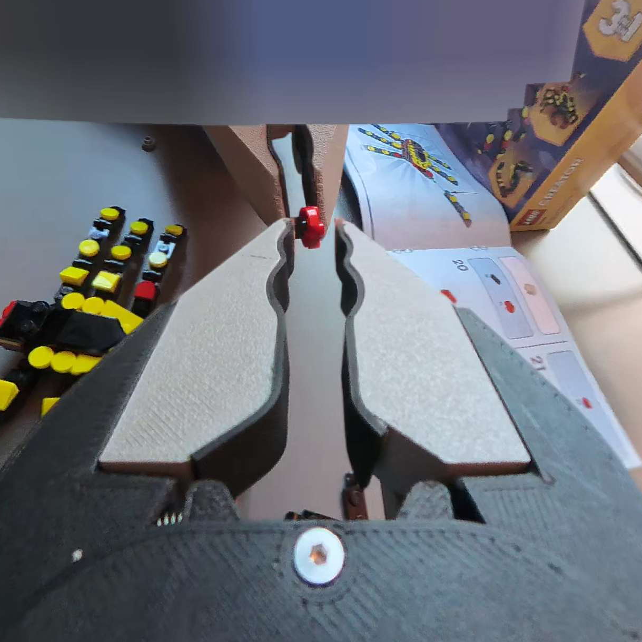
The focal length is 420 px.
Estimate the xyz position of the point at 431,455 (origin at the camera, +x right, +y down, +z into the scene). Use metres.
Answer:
(0.017, 0.019, 0.068)

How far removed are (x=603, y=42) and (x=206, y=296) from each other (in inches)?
9.11

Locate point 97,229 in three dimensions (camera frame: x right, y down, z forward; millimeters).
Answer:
(-109, -47, 201)

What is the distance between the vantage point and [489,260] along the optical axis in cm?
25.6

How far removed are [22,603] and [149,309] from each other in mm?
143

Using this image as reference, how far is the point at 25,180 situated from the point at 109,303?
0.109 m

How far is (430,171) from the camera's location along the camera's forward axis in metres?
0.276

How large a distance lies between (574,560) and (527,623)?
0.044ft

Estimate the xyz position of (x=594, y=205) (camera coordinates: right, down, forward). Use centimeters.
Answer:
(21.2, -9.4, 32.0)

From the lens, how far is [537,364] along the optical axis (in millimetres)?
228

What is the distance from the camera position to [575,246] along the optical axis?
28.8 centimetres

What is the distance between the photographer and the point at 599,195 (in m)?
0.324

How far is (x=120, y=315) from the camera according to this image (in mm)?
171

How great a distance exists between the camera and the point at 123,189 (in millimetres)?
229

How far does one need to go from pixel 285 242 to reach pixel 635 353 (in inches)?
9.26

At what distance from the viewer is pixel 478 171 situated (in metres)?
0.289

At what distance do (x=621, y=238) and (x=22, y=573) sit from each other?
369 mm

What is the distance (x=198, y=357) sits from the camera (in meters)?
0.083
